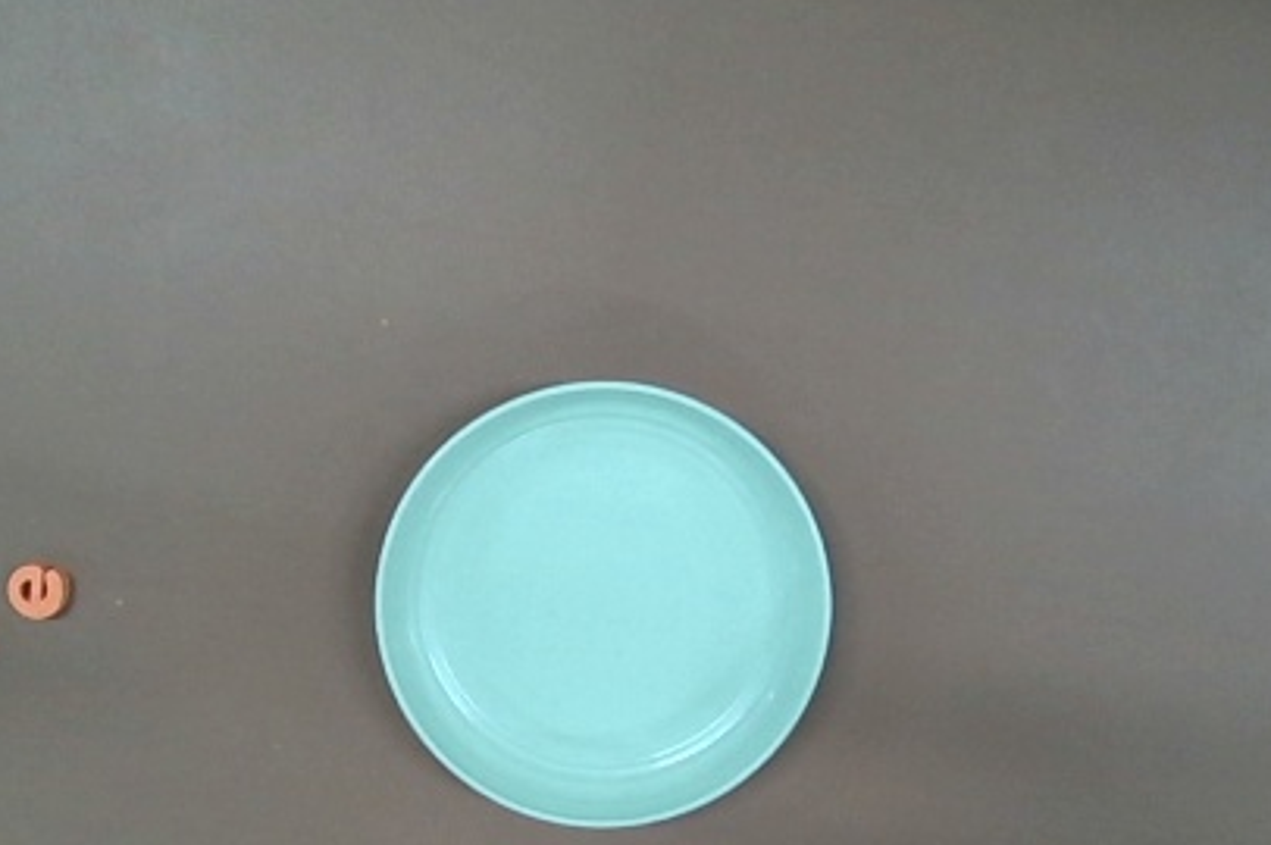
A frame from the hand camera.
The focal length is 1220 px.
the plate @ (602, 577) width, estimated: 20.0 cm
depth of the plate @ (602, 577): 54.6 cm
